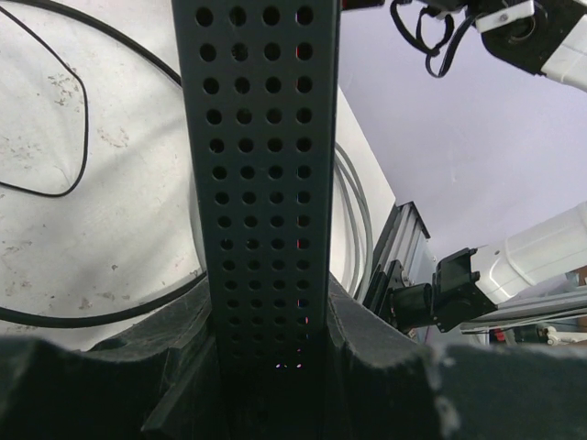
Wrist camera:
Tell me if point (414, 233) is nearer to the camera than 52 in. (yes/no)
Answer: yes
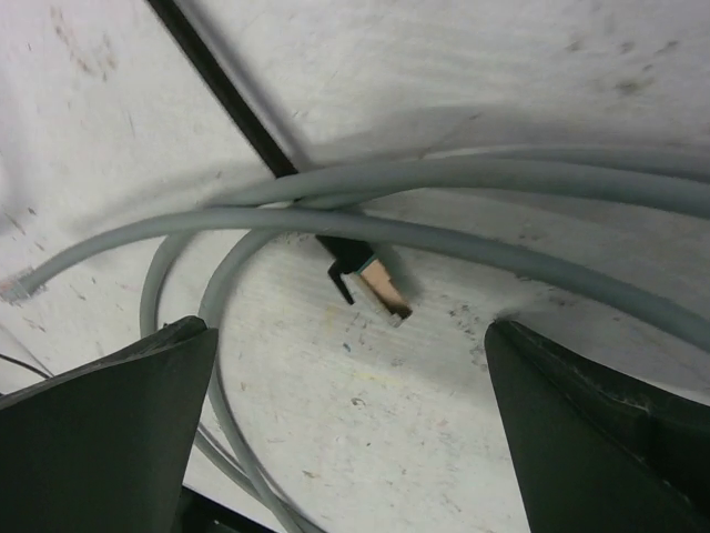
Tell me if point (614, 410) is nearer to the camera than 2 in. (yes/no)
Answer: no
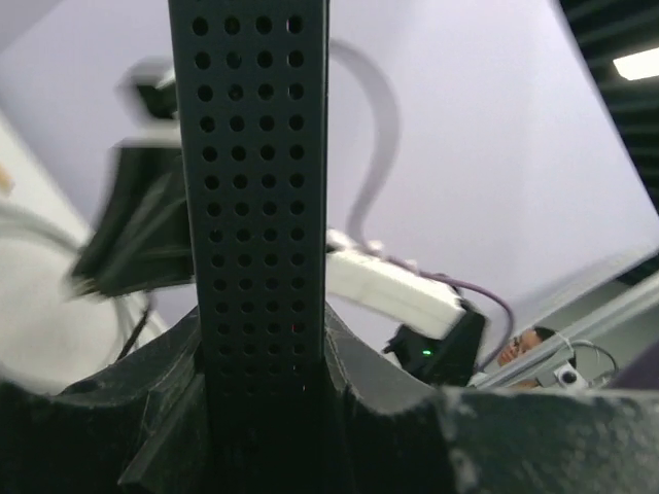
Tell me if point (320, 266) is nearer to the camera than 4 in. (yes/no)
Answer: yes
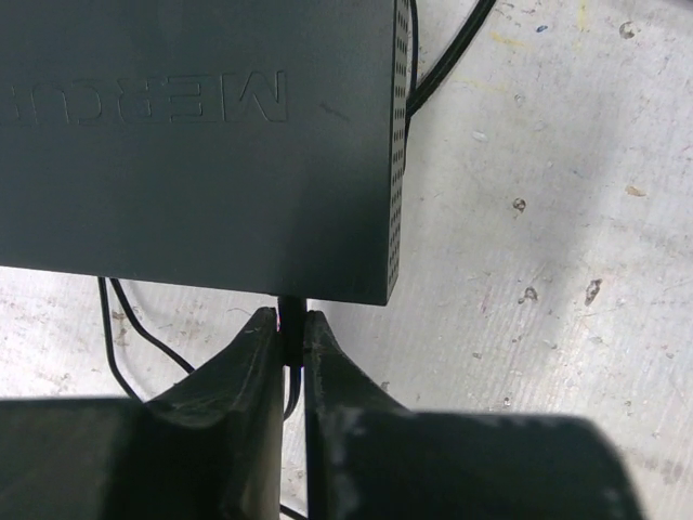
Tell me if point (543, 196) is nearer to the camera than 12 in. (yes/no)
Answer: yes
